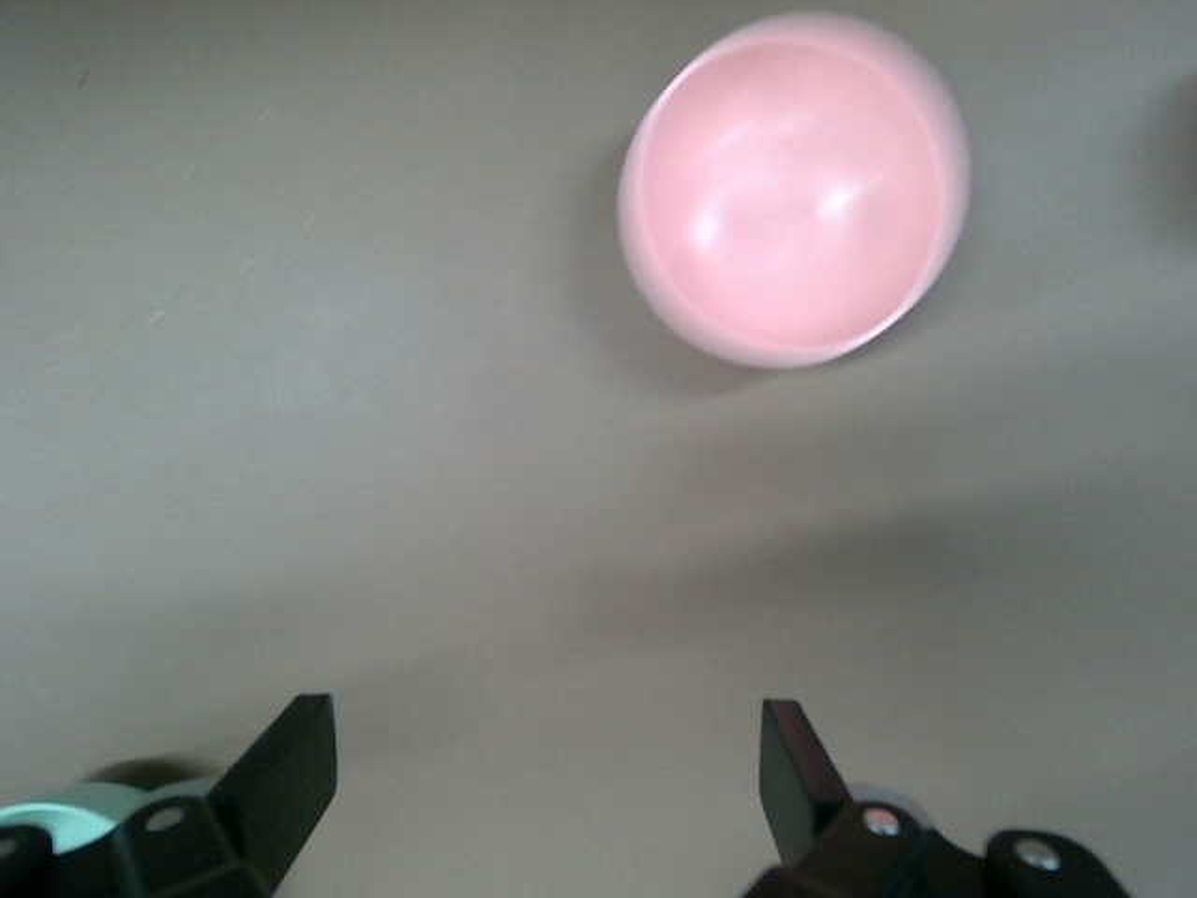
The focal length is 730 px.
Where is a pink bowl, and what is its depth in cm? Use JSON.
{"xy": [795, 182], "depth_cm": 34.2}
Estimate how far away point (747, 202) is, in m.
0.343
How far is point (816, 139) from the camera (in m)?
0.335
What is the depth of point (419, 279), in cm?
36.6
